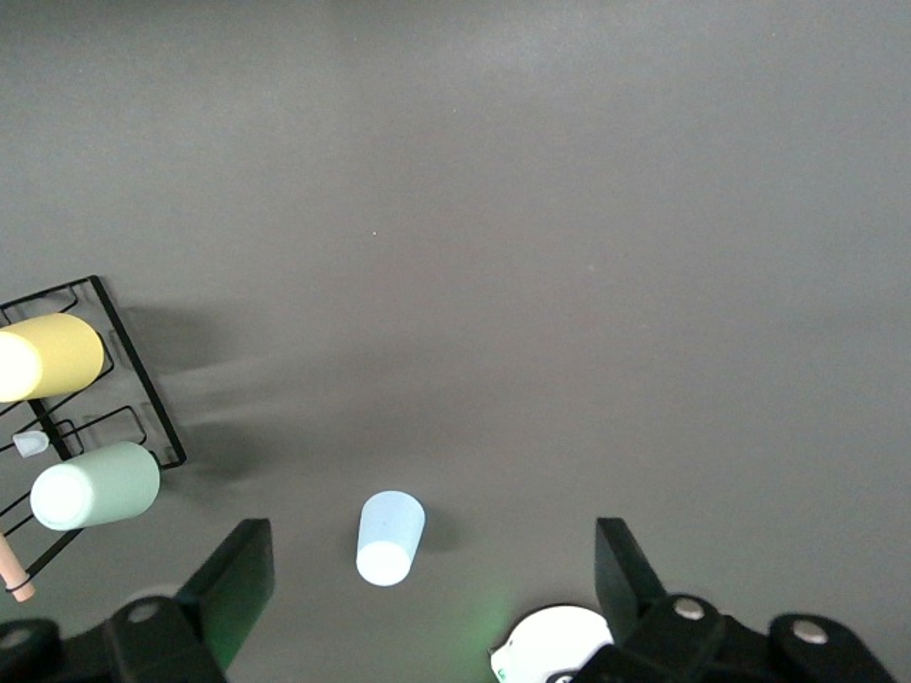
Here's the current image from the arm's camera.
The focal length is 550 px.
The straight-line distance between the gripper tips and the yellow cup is 444 millimeters.
